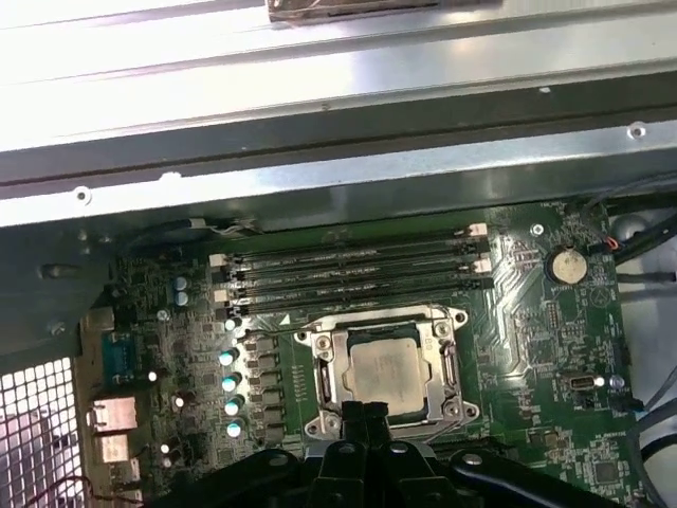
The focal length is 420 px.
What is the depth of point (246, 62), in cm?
28.0
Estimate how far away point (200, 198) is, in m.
0.104
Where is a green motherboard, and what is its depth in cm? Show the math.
Position in the image: (215, 316)
Edge pixels: (110, 389), (626, 350)
Span in pixels = √((626 - 110)² + (389 - 350)²) = 517 px
True span ≈ 29.8 cm
Depth = focal length × true span / span in pixels = 420 × 29.8 / 517 = 24.2 cm
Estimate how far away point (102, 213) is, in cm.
10.4
